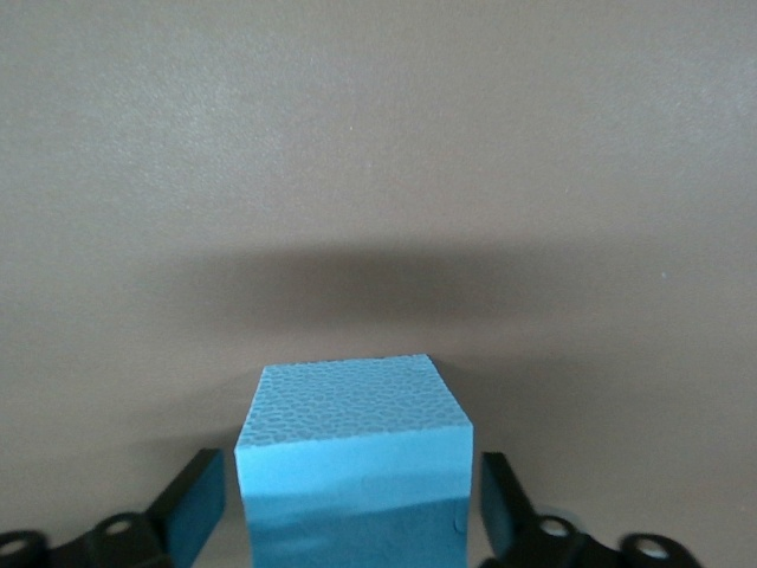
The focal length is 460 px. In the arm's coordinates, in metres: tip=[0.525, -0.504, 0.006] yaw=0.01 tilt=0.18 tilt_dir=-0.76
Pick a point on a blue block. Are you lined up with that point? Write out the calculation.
Blue block: pixel (354, 472)
Going straight down, the gripper lands at: (353, 462)
Error right in the picture ≈ -0.002 m
Error up in the picture ≈ 0.025 m, after correcting for the viewing angle (in raw pixels, the point is below the landing spot)
Picture right, in the arm's axes = (cos(yaw), sin(yaw)) = (cos(0.01), sin(0.01)) = (1.000, 0.010)
Picture up, in the arm's axes = (-sin(yaw), cos(yaw)) = (-0.010, 1.000)
Move = error right × picture right + error up × picture up = -0.002 × (1.000, 0.010) + 0.025 × (-0.010, 1.000) = (-0.002, 0.025) m
Target = tip + move = (0.525, -0.504) + (-0.002, 0.025) = (0.523, -0.479) m
Distance to move = √((-0.002)² + 0.025²) = 0.025 m
Lined up (within 0.02 m)? 0.025 ≥ 0.02, so no
